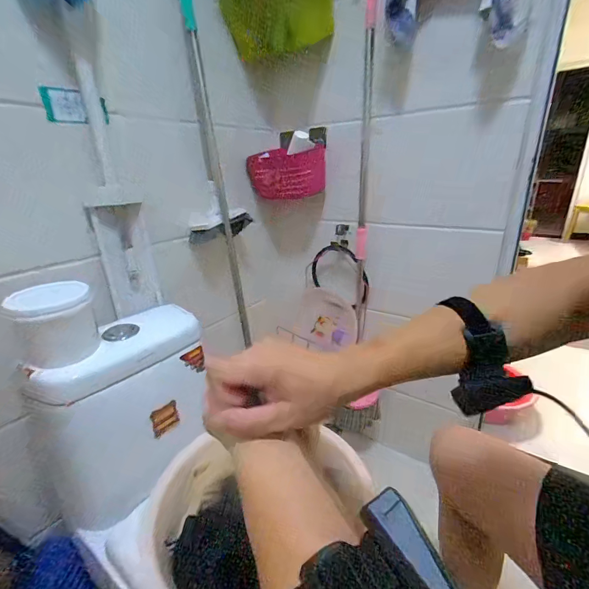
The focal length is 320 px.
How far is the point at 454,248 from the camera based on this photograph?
948 millimetres

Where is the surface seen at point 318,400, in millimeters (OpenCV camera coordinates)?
(22, 100, 305)

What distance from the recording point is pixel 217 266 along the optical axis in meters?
1.046

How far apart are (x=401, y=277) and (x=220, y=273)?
58.3cm

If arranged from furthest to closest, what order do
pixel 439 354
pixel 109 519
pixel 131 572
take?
pixel 109 519
pixel 131 572
pixel 439 354

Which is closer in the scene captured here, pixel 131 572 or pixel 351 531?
pixel 351 531

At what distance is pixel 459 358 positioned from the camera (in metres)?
0.319

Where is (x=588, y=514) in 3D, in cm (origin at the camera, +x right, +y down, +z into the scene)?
(43.1, 32.2, 47.5)

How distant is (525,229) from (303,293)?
0.688 metres

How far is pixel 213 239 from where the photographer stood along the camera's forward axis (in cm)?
100.1

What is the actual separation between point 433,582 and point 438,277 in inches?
35.99

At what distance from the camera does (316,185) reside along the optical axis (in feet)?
3.434

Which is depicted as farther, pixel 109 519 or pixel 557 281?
pixel 109 519

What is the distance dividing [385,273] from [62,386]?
876mm

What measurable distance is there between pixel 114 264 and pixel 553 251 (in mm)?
1105

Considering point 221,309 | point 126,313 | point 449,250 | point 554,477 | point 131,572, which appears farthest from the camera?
point 221,309

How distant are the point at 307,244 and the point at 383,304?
339 mm

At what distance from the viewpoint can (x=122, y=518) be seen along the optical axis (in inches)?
25.91

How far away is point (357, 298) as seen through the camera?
1121 mm

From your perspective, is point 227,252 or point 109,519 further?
point 227,252

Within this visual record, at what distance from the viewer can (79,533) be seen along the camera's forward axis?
0.610m

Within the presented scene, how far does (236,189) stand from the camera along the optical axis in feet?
3.607

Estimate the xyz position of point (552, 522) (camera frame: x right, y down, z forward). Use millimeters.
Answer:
(390, 345, 491)
